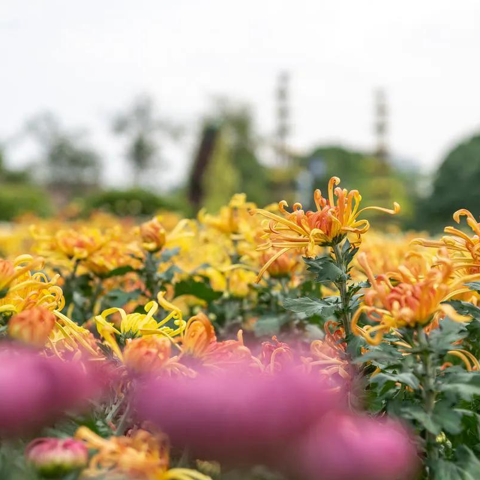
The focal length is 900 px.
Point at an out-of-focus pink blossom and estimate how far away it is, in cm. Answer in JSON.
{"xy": [236, 411], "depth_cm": 52.3}
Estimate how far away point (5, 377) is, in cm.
54.0
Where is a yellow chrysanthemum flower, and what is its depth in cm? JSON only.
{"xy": [317, 223], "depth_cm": 70.7}
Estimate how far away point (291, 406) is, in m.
0.522
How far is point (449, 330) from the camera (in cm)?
62.3
